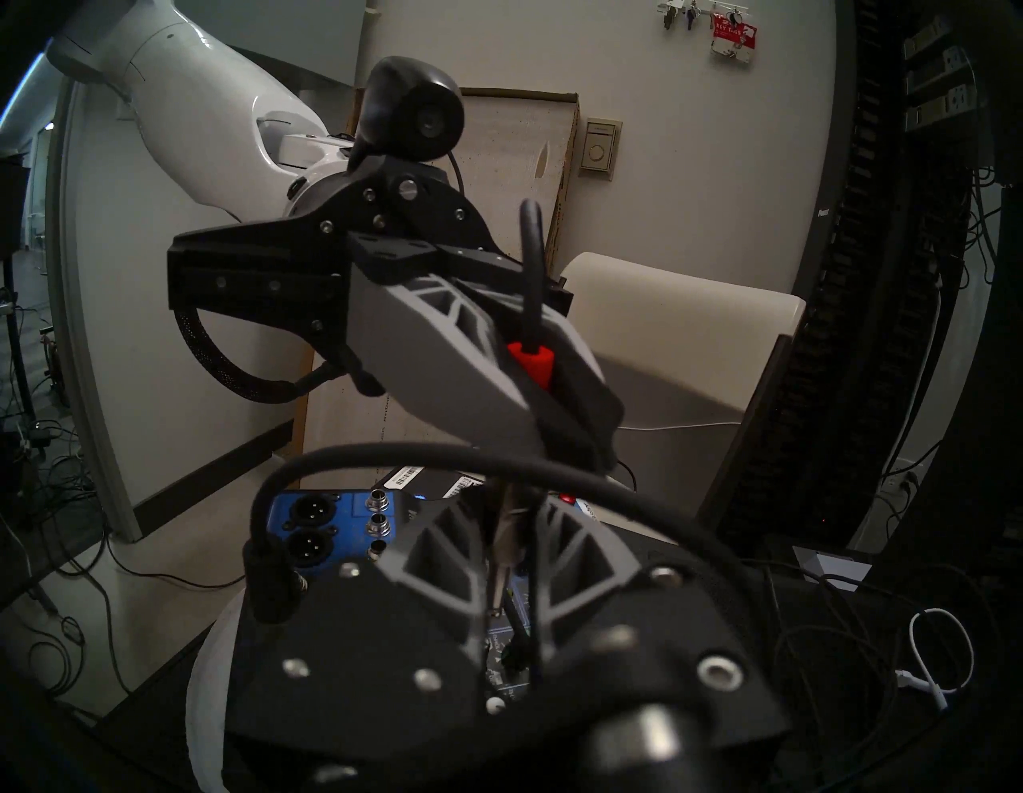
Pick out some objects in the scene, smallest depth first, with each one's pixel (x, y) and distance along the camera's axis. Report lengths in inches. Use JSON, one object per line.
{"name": "black cable", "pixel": [692, 538], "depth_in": 2.6}
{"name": "red tag", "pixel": [743, 34], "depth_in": 27.0}
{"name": "white chair", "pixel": [689, 359], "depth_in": 27.5}
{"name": "beige wall switch", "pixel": [602, 136], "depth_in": 35.1}

